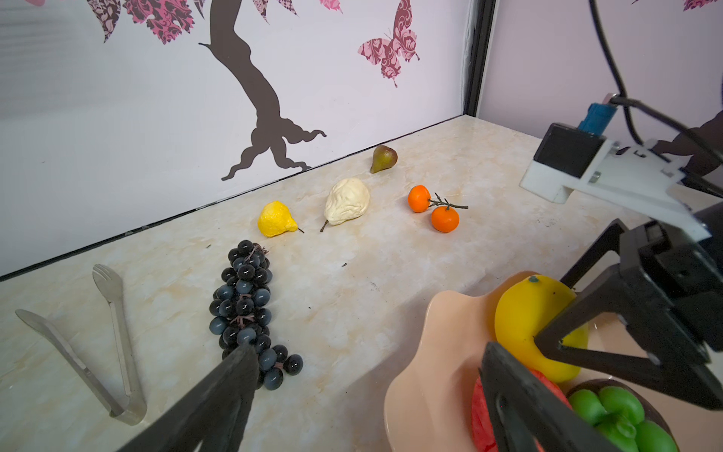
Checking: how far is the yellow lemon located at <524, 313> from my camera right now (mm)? 209 mm
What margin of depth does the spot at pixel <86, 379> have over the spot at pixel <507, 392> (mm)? 193 mm
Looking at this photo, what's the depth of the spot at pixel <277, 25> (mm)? 487 mm
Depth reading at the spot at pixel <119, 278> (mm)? 380 mm
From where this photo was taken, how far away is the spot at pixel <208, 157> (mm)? 520 mm
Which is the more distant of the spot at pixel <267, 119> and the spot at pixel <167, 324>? the spot at pixel <267, 119>
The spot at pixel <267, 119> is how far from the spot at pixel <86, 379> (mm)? 463 mm
